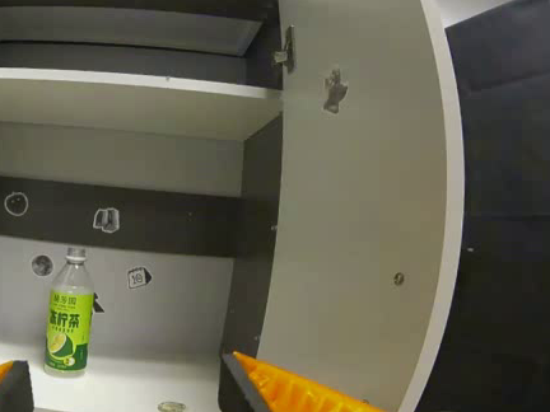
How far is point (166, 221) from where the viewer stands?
0.689 m

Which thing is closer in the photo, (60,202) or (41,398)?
(41,398)

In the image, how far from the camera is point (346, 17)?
12.44 inches

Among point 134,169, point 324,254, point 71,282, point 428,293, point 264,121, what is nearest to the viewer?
point 428,293

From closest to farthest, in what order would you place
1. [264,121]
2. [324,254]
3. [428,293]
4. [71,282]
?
[428,293]
[324,254]
[71,282]
[264,121]

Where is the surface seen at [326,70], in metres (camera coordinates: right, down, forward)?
(0.055, -0.137, 0.360)

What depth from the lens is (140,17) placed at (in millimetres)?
540

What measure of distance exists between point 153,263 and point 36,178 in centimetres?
27.1

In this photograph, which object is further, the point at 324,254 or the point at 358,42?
the point at 324,254

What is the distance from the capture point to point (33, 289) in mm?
608

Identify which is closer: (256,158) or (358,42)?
(358,42)

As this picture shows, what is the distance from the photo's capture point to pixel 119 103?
49.9 cm

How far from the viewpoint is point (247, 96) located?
47.6 cm

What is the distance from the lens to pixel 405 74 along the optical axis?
0.250 metres

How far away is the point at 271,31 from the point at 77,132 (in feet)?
1.273

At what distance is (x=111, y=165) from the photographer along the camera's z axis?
655 millimetres

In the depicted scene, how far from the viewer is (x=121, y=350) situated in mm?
663

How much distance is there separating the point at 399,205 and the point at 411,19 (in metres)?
0.134

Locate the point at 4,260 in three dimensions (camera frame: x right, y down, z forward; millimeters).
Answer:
(-461, 118, 588)

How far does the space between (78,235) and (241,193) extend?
0.301 m

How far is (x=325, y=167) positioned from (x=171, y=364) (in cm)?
50.2

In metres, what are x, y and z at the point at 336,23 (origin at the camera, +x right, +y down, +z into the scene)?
(0.069, -0.180, 0.336)

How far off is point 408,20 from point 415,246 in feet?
0.523
